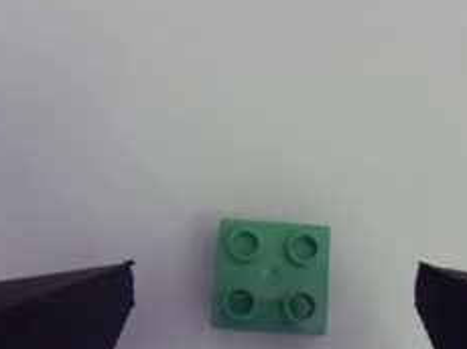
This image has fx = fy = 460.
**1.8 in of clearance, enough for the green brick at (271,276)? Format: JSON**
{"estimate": true}

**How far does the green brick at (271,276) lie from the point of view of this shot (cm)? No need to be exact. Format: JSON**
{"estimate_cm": 12}

